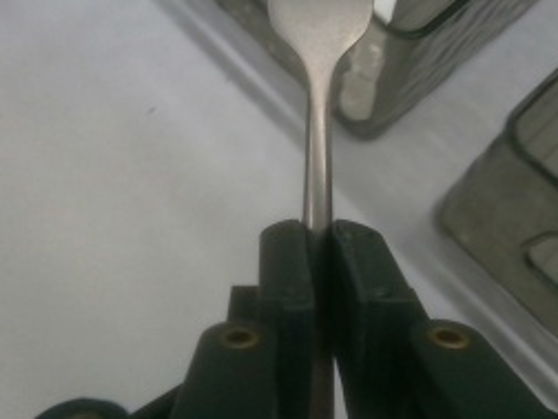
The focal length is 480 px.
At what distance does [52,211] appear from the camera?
0.214 metres

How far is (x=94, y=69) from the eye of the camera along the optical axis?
0.781ft

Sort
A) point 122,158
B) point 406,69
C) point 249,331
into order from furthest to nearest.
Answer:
point 122,158 → point 406,69 → point 249,331

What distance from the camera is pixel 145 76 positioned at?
0.237 metres

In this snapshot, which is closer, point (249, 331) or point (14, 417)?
point (249, 331)

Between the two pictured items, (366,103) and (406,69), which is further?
(366,103)

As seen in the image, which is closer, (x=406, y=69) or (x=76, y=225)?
(x=406, y=69)

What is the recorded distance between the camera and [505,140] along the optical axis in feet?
0.487

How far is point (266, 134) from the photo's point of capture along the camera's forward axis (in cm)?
22.8

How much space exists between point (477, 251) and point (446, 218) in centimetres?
1.9

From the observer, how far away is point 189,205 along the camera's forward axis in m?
0.216

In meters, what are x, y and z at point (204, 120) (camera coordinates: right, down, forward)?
(-0.035, -0.042, 0.230)

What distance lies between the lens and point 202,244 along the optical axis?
211 millimetres

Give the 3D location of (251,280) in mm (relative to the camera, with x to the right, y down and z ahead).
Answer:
(-12, 30, 206)

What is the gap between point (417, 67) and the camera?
0.598 feet

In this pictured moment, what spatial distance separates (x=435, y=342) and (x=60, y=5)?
0.258m

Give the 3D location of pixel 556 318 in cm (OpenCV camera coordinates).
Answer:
(10.8, 4.2, 18.6)

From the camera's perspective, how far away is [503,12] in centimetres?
21.6

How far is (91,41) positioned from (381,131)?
15.1 cm

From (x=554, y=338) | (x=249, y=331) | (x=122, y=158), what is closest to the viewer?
(x=249, y=331)

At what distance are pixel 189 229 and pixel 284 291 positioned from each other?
0.472 feet

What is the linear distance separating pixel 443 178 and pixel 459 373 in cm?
17.5

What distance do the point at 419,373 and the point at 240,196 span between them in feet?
0.529
